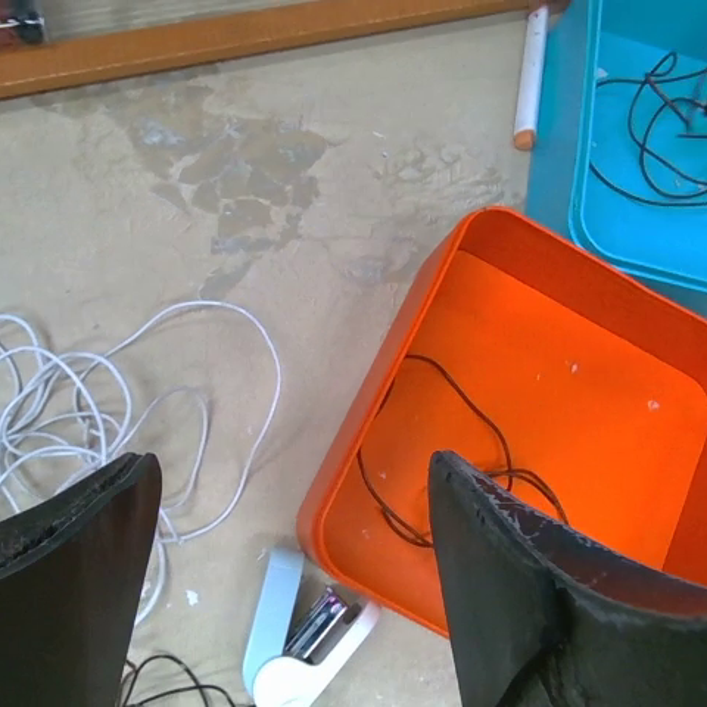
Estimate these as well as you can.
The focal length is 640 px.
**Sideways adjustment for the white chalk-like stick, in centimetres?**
12.7 centimetres to the right

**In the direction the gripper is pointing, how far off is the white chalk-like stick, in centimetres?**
About 27.2 centimetres

